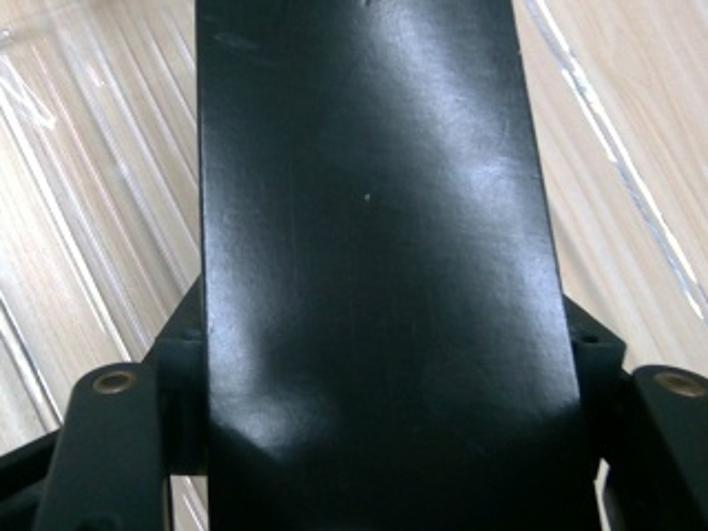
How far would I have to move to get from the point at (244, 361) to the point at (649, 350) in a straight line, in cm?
Close to 21 centimetres.
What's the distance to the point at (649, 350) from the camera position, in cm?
Depth: 22 centimetres.
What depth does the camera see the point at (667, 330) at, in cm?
Maybe 22 centimetres.
